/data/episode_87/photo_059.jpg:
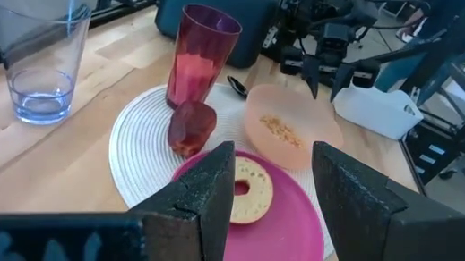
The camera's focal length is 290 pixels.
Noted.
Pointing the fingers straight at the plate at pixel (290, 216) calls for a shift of 1.8in right and 8.6in down.
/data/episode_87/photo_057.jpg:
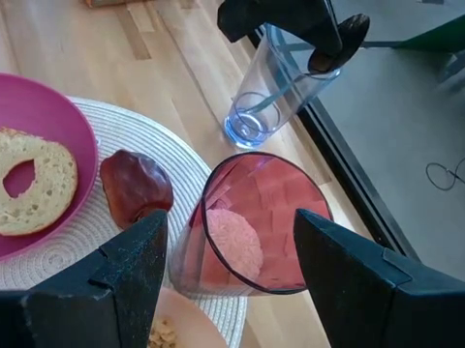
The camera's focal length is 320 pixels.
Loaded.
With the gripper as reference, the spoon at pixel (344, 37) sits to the right.
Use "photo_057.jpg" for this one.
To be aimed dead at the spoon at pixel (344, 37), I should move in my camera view up.
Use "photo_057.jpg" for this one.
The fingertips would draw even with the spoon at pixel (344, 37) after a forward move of 7.3in.
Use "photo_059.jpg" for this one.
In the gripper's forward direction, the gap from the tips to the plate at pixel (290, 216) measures 8.4in.
